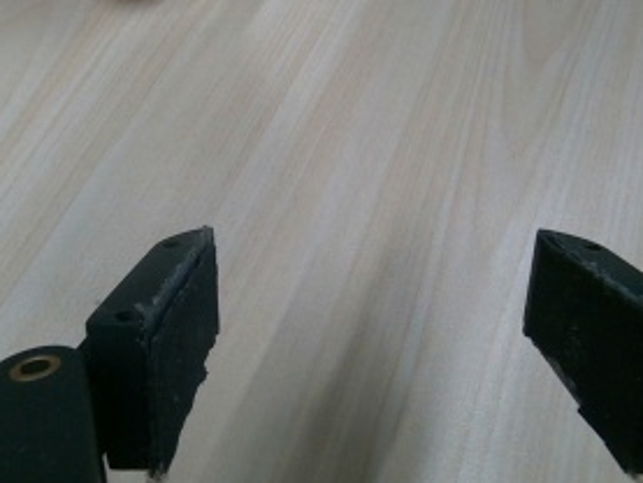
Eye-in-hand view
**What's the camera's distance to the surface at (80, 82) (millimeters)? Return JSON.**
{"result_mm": 163}

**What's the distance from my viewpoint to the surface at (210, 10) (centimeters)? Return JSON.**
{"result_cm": 17.9}

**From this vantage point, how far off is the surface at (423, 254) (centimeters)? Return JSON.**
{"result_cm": 15.3}

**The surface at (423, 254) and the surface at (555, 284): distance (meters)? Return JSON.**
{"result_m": 0.074}

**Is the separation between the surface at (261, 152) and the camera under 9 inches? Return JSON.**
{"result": true}

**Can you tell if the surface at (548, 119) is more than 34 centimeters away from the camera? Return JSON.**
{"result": false}

